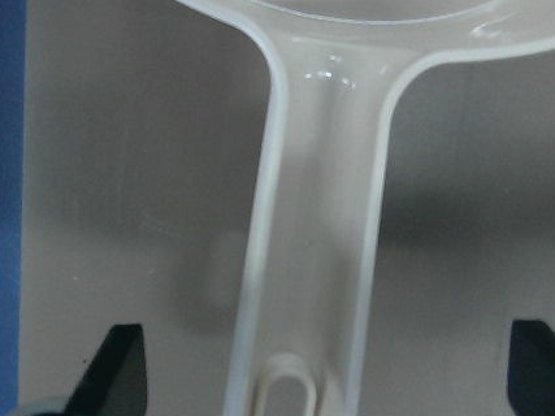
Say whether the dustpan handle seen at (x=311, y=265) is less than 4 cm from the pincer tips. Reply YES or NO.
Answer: YES
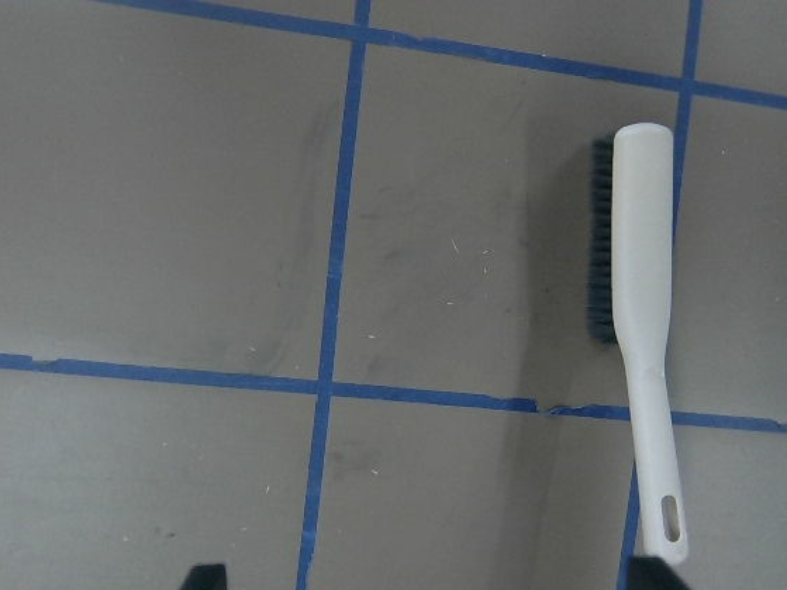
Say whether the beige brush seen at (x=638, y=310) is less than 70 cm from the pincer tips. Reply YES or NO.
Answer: YES
